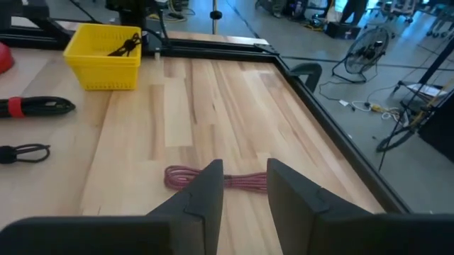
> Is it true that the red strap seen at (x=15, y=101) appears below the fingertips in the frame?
no
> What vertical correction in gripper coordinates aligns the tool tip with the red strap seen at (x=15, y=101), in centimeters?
2.2cm down
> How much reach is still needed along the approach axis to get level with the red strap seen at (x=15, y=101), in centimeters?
around 22.2cm
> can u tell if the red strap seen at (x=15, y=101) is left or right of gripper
left
